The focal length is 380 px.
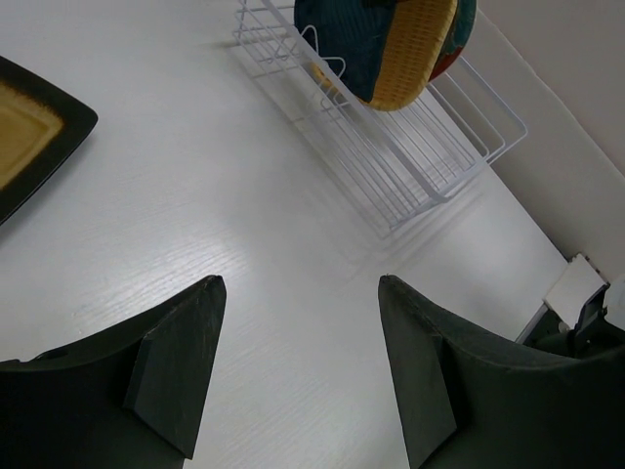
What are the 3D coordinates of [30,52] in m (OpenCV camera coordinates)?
(-0.314, -0.207, 0.417)

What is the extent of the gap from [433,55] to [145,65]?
0.37 metres

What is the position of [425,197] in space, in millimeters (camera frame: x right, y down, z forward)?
(173, -66, 600)

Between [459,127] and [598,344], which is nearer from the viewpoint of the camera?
[598,344]

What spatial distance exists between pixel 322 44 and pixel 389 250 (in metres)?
0.30

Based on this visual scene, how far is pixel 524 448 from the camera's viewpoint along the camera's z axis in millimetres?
54

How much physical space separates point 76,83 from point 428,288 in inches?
19.36

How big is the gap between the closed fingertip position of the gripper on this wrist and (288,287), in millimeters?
275

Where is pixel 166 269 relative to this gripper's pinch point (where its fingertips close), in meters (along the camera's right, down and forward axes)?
(-0.139, 0.012, 0.222)

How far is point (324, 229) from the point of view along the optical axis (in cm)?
48.3

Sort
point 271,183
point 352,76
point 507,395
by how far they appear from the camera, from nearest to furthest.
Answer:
point 507,395 → point 271,183 → point 352,76

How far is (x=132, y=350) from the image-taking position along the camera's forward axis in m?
0.08

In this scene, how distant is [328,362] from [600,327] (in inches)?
12.38

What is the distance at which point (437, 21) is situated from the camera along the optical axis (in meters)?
0.49

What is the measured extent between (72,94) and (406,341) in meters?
0.47

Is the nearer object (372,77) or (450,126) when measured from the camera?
(372,77)

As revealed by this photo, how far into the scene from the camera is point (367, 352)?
42.7 centimetres

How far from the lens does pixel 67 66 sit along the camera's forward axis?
42.9 cm

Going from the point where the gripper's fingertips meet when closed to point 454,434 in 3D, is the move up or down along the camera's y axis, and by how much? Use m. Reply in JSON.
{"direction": "down", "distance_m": 0.021}

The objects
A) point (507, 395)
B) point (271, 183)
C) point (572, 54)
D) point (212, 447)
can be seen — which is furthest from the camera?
point (572, 54)

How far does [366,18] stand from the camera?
469mm

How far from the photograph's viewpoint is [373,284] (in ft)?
1.56

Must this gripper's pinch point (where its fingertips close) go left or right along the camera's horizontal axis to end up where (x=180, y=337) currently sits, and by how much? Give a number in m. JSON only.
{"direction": "left", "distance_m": 0.031}

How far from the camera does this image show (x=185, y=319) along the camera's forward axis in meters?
0.11

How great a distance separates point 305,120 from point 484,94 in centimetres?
40.0

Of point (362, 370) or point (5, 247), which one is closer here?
point (5, 247)

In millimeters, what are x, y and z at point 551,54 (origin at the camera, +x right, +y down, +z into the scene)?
(400, -315, 641)
